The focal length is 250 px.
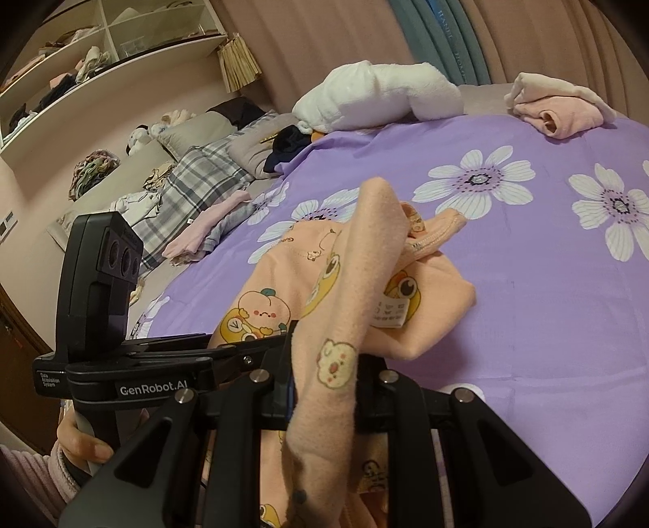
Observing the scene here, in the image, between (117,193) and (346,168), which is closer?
(346,168)

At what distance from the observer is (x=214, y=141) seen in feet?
3.47

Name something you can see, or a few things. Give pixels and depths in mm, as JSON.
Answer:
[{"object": "white plush blanket", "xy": [381, 96], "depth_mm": 500}, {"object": "white care label", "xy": [390, 315], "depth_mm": 101}]

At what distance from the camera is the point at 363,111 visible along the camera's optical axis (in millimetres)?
553

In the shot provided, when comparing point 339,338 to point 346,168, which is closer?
point 339,338

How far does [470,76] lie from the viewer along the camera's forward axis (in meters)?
0.80

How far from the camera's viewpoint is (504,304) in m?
0.19

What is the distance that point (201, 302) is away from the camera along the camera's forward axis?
0.42 m

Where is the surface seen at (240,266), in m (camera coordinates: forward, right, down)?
(0.467, -0.166, 0.001)

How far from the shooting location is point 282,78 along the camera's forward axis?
1304 millimetres

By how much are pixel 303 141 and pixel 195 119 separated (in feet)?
2.89

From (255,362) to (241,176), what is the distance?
1031mm

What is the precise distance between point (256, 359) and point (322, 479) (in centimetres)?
8.1

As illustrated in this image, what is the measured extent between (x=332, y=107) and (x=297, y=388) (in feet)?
2.29

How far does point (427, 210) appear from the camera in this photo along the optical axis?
0.36 m

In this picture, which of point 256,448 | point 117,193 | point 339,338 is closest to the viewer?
point 256,448

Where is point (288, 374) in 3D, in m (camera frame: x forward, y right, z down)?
(0.081, -0.013, 0.038)

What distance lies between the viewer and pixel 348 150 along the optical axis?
2.110 feet
